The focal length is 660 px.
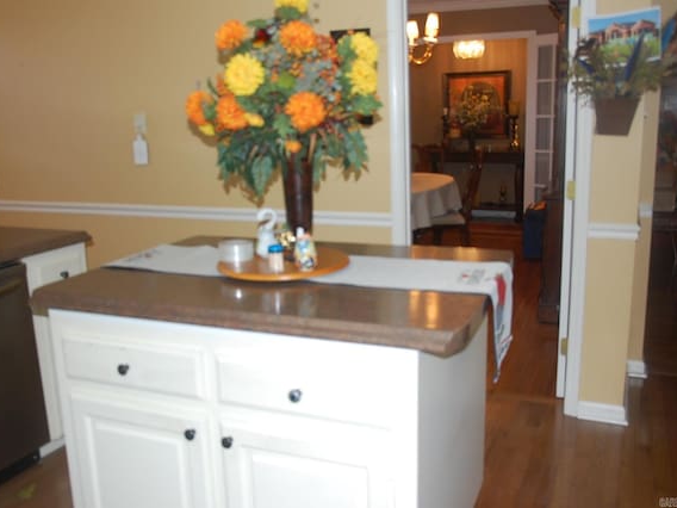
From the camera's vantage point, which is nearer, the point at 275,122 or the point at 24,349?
the point at 275,122

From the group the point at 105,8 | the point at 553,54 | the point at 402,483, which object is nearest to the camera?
the point at 402,483

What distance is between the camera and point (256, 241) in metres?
2.12

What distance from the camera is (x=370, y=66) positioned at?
1.75 meters

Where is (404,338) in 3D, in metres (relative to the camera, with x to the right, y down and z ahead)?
(0.15, 0.19, 1.49)

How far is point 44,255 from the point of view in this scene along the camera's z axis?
2775mm

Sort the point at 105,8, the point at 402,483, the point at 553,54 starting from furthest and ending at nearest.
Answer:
1. the point at 553,54
2. the point at 105,8
3. the point at 402,483

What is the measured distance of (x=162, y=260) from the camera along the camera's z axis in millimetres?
2177

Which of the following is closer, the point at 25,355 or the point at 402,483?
the point at 402,483

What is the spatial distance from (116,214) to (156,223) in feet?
0.91

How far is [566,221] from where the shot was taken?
307 centimetres

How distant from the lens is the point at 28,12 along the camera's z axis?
3.80 metres

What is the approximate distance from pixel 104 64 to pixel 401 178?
5.94 ft

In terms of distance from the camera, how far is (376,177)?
324cm

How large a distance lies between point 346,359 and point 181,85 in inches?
95.1

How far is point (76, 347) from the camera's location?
191 centimetres

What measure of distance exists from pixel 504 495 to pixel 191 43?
8.59 feet

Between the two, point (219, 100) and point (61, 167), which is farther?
point (61, 167)

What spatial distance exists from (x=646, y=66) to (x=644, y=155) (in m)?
0.63

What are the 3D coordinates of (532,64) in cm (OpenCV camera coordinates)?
(225, -220, 775)

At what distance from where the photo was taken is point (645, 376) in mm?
3652

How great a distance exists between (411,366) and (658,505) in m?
1.54

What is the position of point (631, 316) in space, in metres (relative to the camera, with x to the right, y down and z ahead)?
(1.41, 0.30, 3.22)
